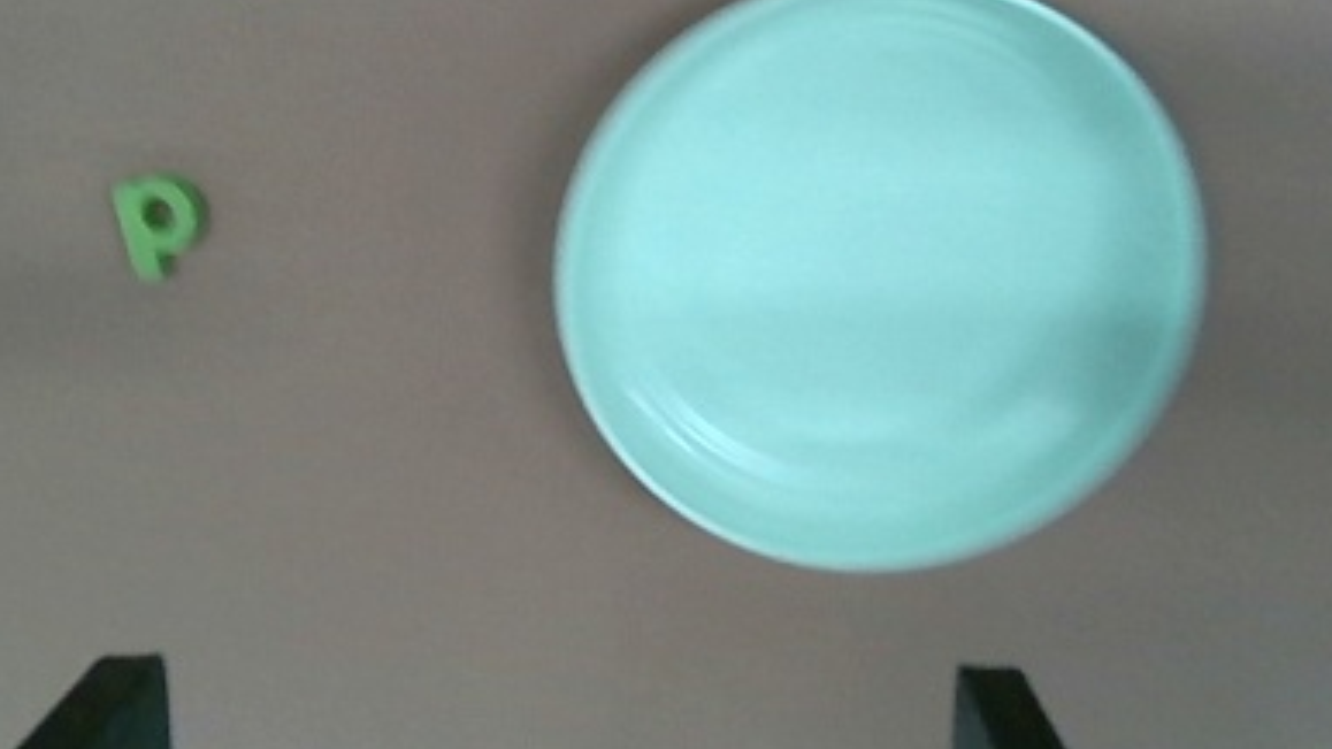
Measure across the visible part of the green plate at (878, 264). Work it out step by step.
Real span ≈ 20.2 cm
Edge pixels: (553, 270), (1206, 270)
Span in the image = 1206 - 553 = 653 px
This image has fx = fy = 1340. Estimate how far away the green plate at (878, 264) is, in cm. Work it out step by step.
Depth = focal length × real span / span in the image = 1340 × 20.2 / 653 = 41.5 cm
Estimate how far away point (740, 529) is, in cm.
44.8
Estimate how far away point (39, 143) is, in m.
0.423
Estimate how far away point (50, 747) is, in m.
0.127
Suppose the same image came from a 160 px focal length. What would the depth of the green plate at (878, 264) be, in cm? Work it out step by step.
Depth = focal length × real span / span in the image = 160 × 20.2 / 653 = 4.9 cm
